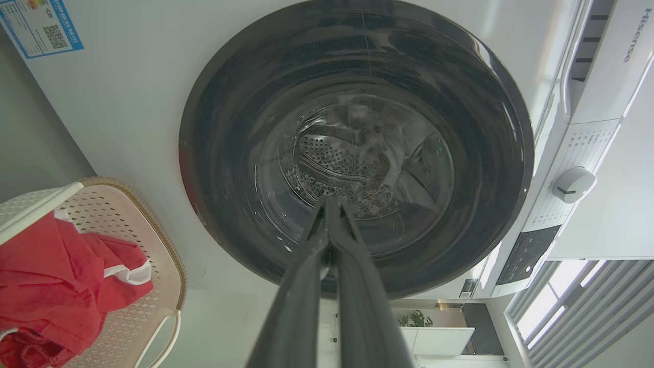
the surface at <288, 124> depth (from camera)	36 cm
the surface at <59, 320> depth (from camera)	29 cm
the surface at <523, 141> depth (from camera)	29 cm
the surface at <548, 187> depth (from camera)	39 cm
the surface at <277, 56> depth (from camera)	28 cm
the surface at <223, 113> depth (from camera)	32 cm
